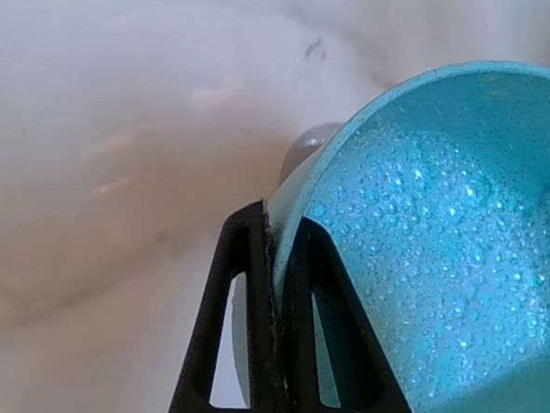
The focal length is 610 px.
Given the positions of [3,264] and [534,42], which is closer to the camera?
[3,264]

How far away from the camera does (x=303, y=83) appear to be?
438mm

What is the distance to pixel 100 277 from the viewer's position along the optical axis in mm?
415

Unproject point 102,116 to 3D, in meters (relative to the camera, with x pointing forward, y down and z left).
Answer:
(0.408, -0.061, 0.117)

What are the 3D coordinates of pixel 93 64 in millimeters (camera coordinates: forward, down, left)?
(396, -92, 119)

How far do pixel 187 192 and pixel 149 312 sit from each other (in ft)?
0.302

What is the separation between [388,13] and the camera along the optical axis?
0.451 m

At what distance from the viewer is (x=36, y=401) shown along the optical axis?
399mm

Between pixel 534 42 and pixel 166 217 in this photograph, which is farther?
pixel 534 42

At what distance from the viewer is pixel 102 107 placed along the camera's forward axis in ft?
1.333

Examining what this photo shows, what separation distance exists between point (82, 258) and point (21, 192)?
60 millimetres

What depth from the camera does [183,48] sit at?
1.379 feet

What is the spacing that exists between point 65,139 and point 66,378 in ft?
0.547

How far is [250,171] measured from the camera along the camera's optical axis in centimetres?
44.7

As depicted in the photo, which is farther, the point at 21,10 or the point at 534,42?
the point at 534,42

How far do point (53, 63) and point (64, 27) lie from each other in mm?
23

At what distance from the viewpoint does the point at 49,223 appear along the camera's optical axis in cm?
39.8

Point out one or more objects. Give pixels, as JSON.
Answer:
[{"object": "teal-blue bowl", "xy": [525, 310]}]
